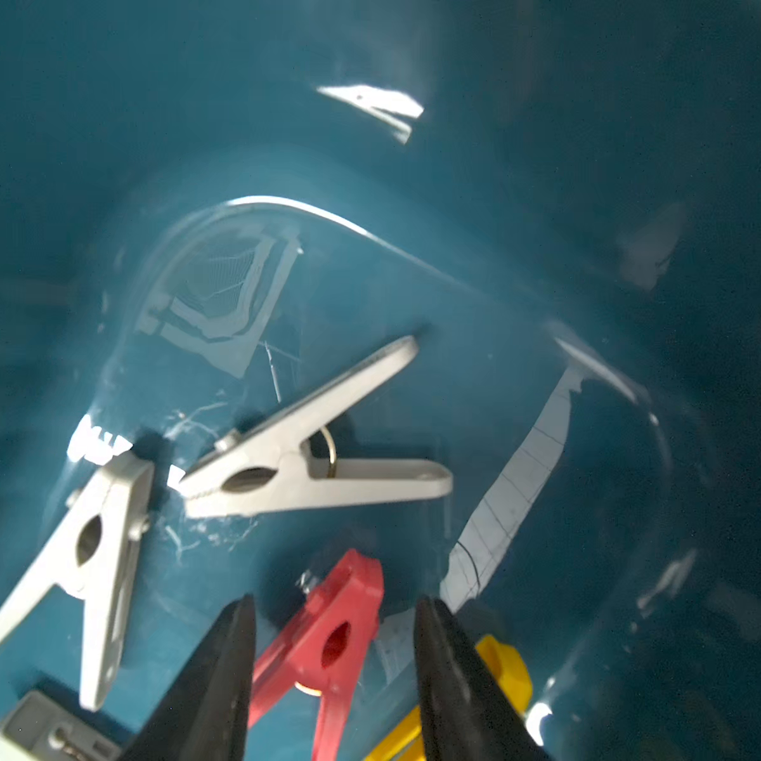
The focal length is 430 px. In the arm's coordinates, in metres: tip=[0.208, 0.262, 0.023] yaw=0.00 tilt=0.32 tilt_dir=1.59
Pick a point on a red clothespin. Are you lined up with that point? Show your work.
Red clothespin: at (314, 656)
Where the gripper would land: (340, 623)
Error right in the picture ~ -0.005 m
Error up in the picture ~ -0.007 m
Picture right, in the arm's axes = (cos(yaw), sin(yaw)) = (cos(0.00), sin(0.00)) = (1.000, 0.000)
Picture up, in the arm's axes = (-sin(yaw), cos(yaw)) = (0.000, 1.000)
Move = error right * picture right + error up * picture up = -0.005 * (1.000, 0.000) + (-0.007) * (0.000, 1.000) = (-0.005, -0.007) m
New position = tip + move = (0.208, 0.262) + (-0.005, -0.007) = (0.203, 0.255) m
Length of the move = sqrt((-0.005)**2 + (-0.007)**2) = 0.009 m
Lined up (within 0.02 m)? 0.009 < 0.02, so yes
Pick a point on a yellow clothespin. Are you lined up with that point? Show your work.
Yellow clothespin: at (500, 656)
Where the gripper would land: (340, 623)
Error right in the picture ~ 0.038 m
Error up in the picture ~ -0.010 m
Picture right, in the arm's axes = (cos(yaw), sin(yaw)) = (cos(0.00), sin(0.00)) = (1.000, 0.000)
Picture up, in the arm's axes = (-sin(yaw), cos(yaw)) = (0.000, 1.000)
Move = error right * picture right + error up * picture up = 0.038 * (1.000, 0.000) + (-0.010) * (0.000, 1.000) = (0.038, -0.010) m
New position = tip + move = (0.208, 0.262) + (0.038, -0.010) = (0.246, 0.252) m
Length of the move = sqrt(0.038**2 + (-0.010)**2) = 0.039 m
Lined up (within 0.02 m)? 0.039 >= 0.02, so no
